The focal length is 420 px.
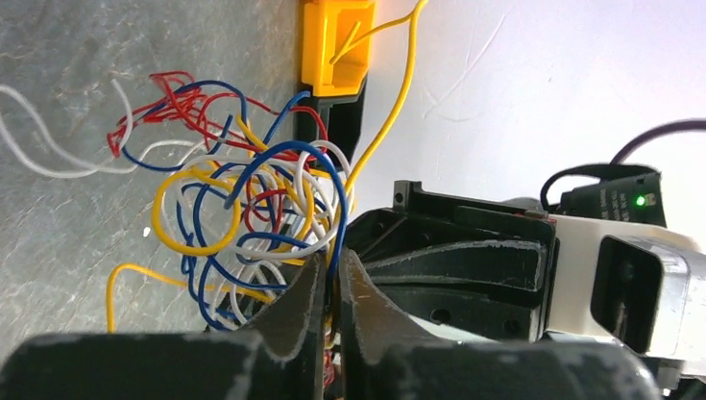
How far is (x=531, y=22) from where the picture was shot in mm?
635

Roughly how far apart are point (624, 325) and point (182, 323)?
0.31 m

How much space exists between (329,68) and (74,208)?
1.332 feet

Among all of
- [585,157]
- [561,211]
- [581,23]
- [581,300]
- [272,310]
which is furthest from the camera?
[585,157]

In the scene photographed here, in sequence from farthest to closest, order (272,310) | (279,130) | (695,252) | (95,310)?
(279,130), (95,310), (695,252), (272,310)

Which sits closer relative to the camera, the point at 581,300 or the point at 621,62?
the point at 581,300

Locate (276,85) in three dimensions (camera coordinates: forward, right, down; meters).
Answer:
(0.481, -0.090, -0.134)

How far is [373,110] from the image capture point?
74.5 cm

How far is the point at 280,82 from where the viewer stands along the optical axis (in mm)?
495

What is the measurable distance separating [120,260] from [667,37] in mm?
757

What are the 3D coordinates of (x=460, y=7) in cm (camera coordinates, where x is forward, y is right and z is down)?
(64.0, 16.4, -29.6)

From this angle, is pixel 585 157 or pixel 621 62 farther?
pixel 585 157

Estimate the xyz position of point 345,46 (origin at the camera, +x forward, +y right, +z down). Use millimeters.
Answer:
(641, -13, -237)

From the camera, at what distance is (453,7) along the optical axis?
2.104ft

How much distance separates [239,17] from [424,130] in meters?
0.46

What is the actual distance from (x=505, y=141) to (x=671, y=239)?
0.57 m

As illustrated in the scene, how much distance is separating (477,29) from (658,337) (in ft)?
1.94

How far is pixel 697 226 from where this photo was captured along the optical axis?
756 millimetres

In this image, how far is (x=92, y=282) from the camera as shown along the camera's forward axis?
0.731 feet

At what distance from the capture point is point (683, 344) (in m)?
0.16

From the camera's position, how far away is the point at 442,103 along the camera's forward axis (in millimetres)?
718

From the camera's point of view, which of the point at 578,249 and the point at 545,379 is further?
the point at 578,249

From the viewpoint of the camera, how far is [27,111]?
166mm
